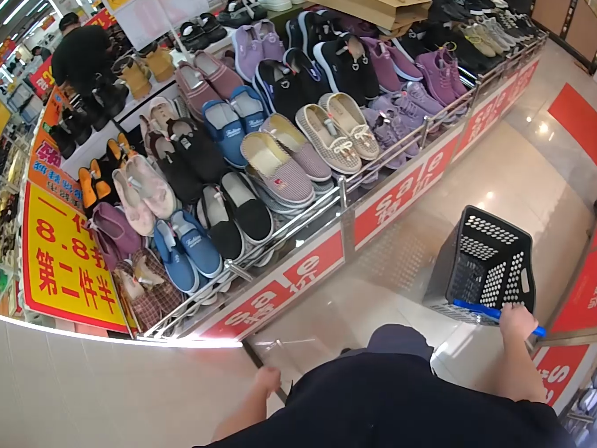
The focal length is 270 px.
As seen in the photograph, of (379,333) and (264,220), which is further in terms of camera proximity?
(379,333)

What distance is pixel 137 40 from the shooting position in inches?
26.38

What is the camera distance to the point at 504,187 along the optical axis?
1754 mm

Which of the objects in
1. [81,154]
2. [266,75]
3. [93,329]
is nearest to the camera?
[93,329]

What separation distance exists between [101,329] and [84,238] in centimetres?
35.4

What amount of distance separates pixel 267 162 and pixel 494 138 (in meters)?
2.006

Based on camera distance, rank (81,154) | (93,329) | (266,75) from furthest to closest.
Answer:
(81,154), (266,75), (93,329)

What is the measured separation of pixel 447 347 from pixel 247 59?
486.8cm

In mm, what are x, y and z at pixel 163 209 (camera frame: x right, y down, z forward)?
(-400, -45, 739)

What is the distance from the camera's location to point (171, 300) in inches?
28.14

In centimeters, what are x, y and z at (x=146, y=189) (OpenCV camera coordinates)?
(-45.4, -10.5, 72.4)

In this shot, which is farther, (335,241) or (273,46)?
(335,241)

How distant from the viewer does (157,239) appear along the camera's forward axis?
2.394ft

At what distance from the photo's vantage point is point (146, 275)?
71.0cm

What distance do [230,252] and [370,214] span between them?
56.3 centimetres

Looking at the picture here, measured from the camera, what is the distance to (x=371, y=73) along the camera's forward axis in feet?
2.538

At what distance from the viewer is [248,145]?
70.4cm

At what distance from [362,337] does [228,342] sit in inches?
28.58

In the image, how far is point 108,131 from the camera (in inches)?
31.59

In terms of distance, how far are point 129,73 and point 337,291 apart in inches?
54.96

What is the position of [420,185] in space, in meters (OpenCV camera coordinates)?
(0.596, -0.188, 1.231)

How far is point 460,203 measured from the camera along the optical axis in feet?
5.799

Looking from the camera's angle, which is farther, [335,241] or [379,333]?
[335,241]
